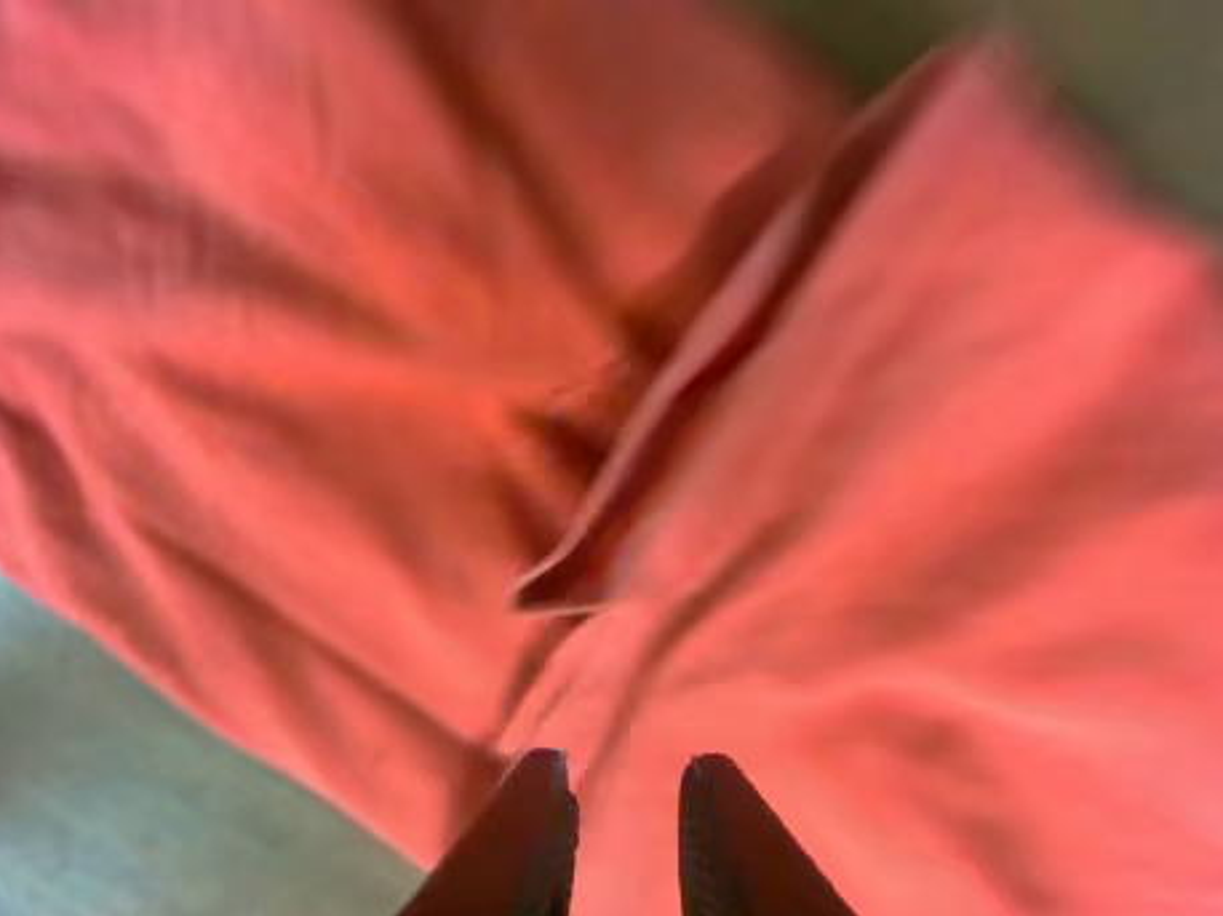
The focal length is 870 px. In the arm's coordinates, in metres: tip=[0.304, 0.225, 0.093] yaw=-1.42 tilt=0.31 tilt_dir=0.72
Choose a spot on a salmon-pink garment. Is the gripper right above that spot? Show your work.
Salmon-pink garment: pixel (260, 276)
Where the gripper would land: (698, 567)
Offset right in the picture ≈ -0.104 m
Offset up in the picture ≈ 0.063 m
Picture right, in the arm's axes = (cos(yaw), sin(yaw)) = (cos(-1.42), sin(-1.42)) = (0.150, -0.989)
Picture up, in the arm's axes = (-sin(yaw), cos(yaw)) = (0.989, 0.150)
Move = offset right × picture right + offset up × picture up = -0.104 × (0.150, -0.989) + 0.063 × (0.989, 0.150) = (0.047, 0.112) m
Target = tip + move = (0.304, 0.225) + (0.047, 0.112) = (0.351, 0.337) m
Distance to move = √(0.047² + 0.112²) = 0.121 m
Lined up (within 0.02 m)? 0.121 ≥ 0.02, so no
